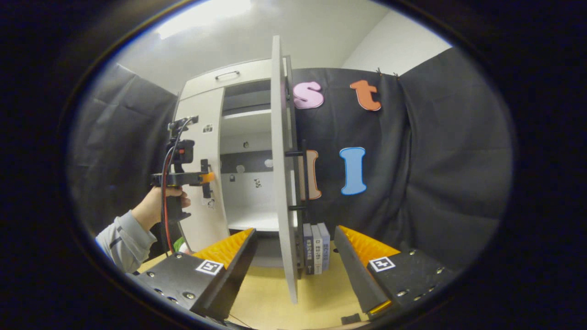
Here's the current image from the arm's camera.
Prompt: how far away is the surface at (358, 142) from the camera in this shot
Answer in cm.
Response: 77.6

Prompt: how far away is the surface at (264, 177) from the camera in this shot
Answer in cm.
Response: 69.0

Prompt: how far away is the surface at (410, 120) from the camera in this shot
Answer in cm.
Response: 69.3

Prompt: how far away is the surface at (372, 196) from the camera in this shot
Answer in cm.
Response: 78.8

Prompt: how far away is the surface at (343, 90) from the camera in this shot
Answer in cm.
Response: 76.4

Prompt: how far away is the surface at (414, 178) from the camera in this shot
Answer in cm.
Response: 68.3

Prompt: Work out how far the surface at (382, 130) is from the camera's viewpoint. Answer in cm.
Response: 75.7

Prompt: Now find how far the surface at (343, 90) is from the surface at (414, 178). Answer in cm.
Response: 76.2

